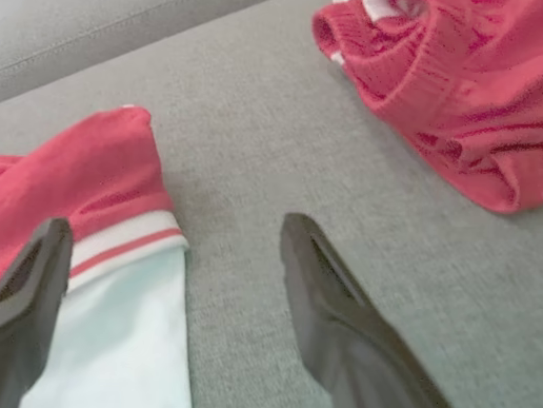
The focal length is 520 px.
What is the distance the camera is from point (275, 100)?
278 mm

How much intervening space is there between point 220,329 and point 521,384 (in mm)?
92

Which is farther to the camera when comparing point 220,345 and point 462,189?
point 462,189

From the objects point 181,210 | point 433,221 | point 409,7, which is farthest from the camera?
point 409,7

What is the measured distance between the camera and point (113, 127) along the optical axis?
0.206 meters

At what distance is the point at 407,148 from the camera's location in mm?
235

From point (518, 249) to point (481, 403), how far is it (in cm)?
5.7

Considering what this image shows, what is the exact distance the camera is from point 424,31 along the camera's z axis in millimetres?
211

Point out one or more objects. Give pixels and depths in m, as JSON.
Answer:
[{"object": "sleeve", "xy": [56, 185], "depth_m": 0.199}]

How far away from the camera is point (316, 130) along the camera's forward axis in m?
0.254

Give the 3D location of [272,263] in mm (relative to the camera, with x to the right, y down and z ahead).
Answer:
(0, 23, 205)

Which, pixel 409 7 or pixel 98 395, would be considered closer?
pixel 98 395

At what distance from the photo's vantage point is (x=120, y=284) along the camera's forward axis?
19.7cm

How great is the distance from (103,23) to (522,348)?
0.528 m

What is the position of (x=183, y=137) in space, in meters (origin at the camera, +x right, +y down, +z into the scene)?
(-0.047, -0.035, 0.272)

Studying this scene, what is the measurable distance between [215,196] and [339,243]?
6.1 centimetres

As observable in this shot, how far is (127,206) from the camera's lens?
0.204 metres

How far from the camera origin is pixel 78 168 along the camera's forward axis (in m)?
0.201
